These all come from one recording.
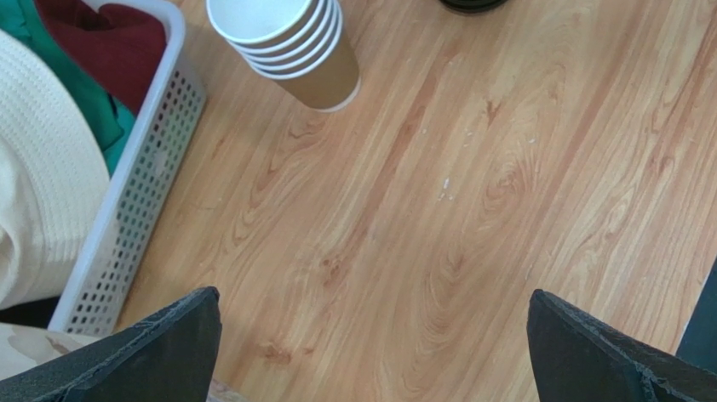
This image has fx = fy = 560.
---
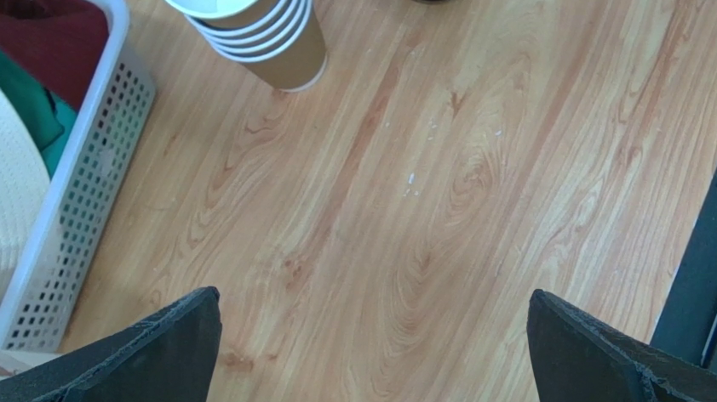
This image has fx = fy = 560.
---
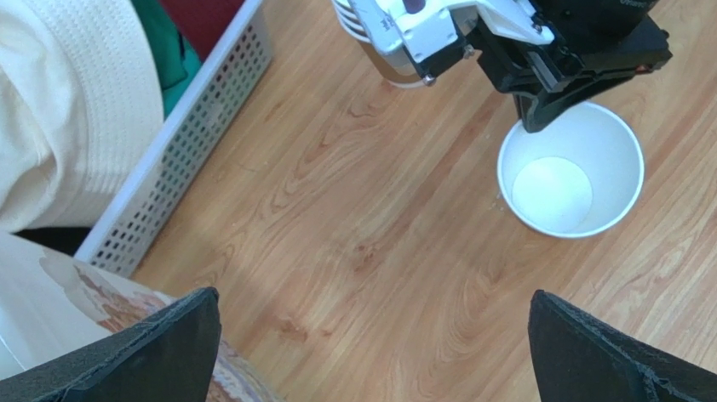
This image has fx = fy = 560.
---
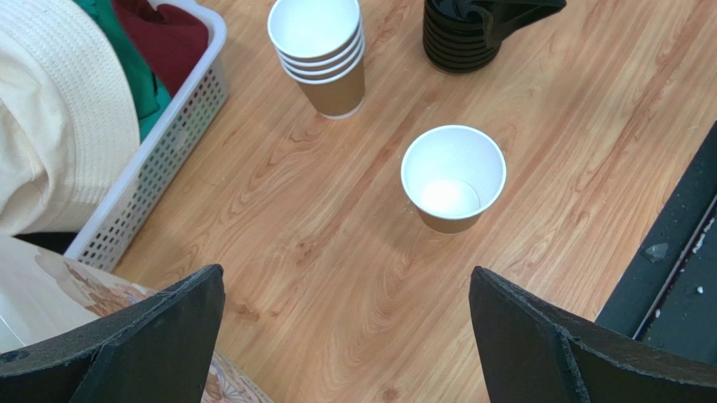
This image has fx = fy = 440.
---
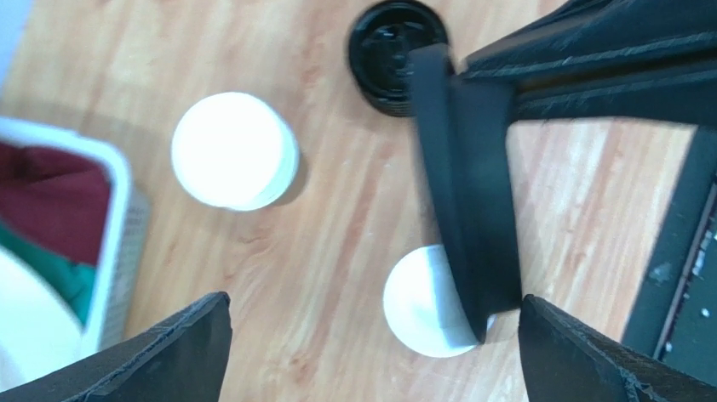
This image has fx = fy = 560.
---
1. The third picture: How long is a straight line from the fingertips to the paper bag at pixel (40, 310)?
The paper bag at pixel (40, 310) lies roughly 0.195m from the fingertips.
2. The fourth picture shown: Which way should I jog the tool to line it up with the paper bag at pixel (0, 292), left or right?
The lateral correction needed for the paper bag at pixel (0, 292) is to the left.
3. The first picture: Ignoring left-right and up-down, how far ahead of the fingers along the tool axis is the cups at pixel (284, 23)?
Only counting the approach direction, the cups at pixel (284, 23) are forward of the fingertip plane by 0.293m.
